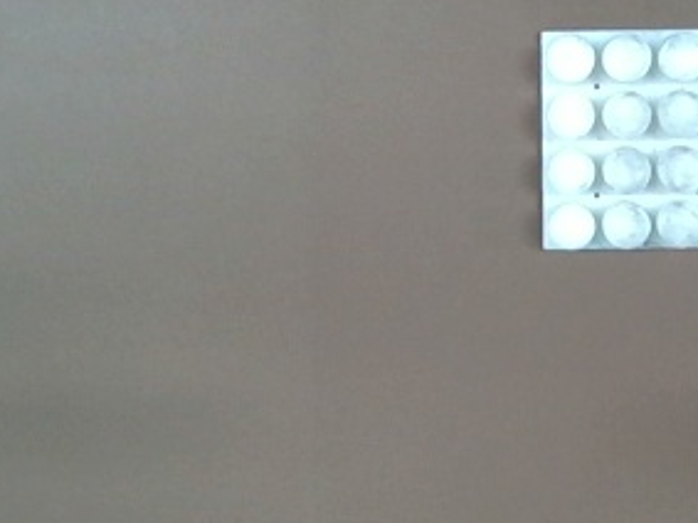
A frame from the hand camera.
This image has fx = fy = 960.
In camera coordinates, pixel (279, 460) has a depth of 617mm.
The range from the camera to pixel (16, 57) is 599mm.
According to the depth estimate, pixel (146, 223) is 604mm from the camera.
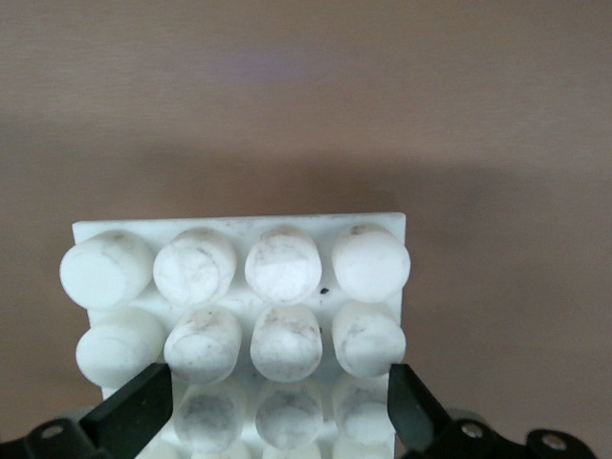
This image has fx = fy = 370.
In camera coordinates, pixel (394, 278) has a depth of 131mm.
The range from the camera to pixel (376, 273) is 131mm.
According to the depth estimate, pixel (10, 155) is 144mm from the camera.
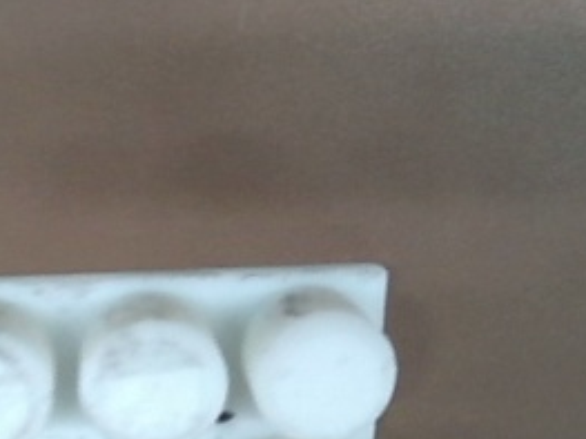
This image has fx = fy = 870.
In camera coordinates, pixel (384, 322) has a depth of 183mm.
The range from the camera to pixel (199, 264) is 171mm.
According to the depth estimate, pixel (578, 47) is 178mm from the camera.
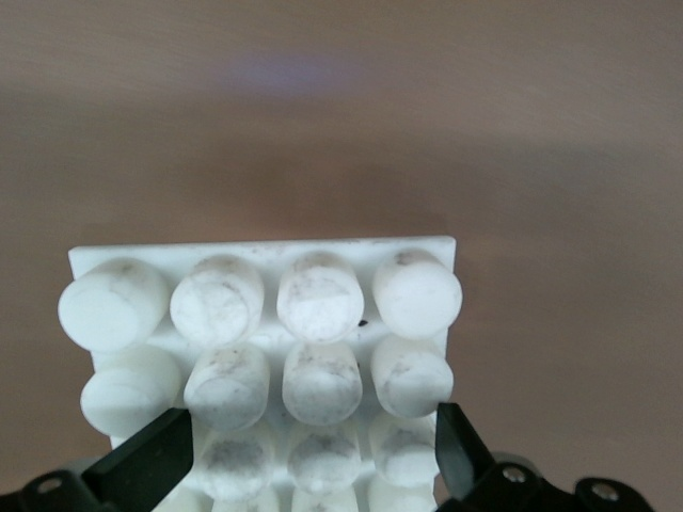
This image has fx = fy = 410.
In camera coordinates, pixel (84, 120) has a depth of 122mm.
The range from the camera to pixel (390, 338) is 145mm.
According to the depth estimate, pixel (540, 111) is 136mm from the camera.
